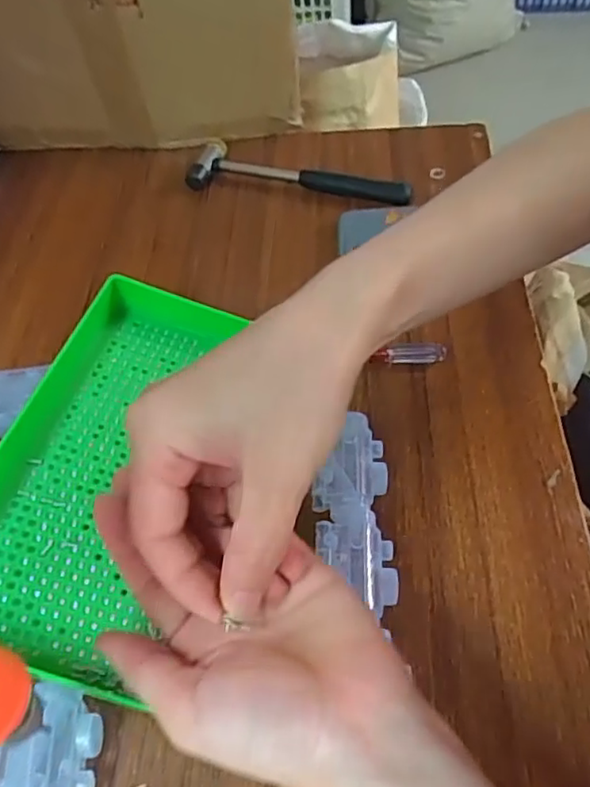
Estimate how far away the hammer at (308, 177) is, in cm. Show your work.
Edges: (188, 168), (410, 186)
True span across the view ≈ 21.0 cm
Apparent span = sqrt((410 - 188)^2 + (186 - 168)^2) = 223 px
Focal length ≈ 610 px
Distance from the camera = focal length * true span / apparent span = 610 * 21.0 / 223 = 57.4 cm
